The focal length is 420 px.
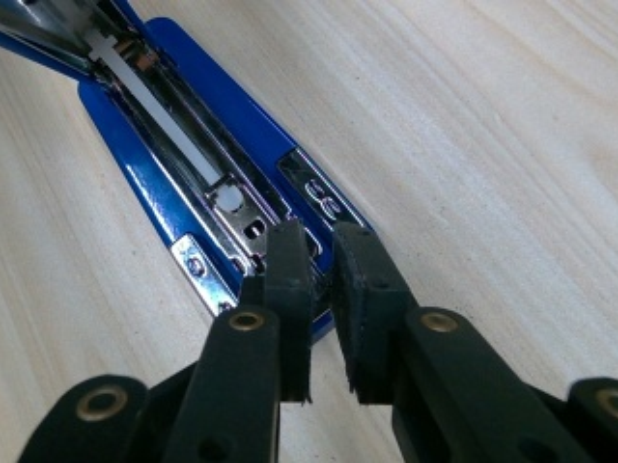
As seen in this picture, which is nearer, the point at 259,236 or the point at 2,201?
the point at 259,236

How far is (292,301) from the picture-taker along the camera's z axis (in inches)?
2.77

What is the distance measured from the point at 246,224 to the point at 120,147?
0.060 m

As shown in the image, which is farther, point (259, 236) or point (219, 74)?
point (219, 74)

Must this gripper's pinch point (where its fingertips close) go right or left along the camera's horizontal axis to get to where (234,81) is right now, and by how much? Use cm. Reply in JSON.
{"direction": "left", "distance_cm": 2.8}

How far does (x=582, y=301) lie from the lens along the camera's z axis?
12.9cm

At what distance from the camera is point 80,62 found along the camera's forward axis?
0.132 metres

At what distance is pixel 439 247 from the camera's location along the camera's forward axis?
137mm

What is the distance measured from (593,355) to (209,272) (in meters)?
0.113

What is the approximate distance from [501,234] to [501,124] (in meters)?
0.038

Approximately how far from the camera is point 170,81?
141mm

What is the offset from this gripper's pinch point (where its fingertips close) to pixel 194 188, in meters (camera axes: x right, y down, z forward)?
(-0.039, -0.021, 0.022)

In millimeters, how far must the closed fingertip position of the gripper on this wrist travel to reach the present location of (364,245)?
27

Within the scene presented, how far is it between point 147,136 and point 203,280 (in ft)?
0.184

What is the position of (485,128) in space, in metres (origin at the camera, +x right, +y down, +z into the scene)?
(0.059, -0.035, 0.145)

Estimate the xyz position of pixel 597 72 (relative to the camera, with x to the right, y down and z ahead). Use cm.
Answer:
(9.6, -5.3, 14.6)

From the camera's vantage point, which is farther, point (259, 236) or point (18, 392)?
point (18, 392)

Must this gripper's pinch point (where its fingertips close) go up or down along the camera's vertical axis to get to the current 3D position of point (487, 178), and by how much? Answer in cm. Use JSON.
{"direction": "up", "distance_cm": 2.4}

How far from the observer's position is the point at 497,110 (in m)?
0.146

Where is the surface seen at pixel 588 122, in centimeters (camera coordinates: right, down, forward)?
(9.0, -3.5, 14.2)

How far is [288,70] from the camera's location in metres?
0.160

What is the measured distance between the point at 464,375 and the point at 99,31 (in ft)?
0.479

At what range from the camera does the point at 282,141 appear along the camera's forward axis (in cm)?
13.9

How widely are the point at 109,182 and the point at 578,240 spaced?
0.533 feet

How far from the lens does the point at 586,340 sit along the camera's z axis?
0.126 metres
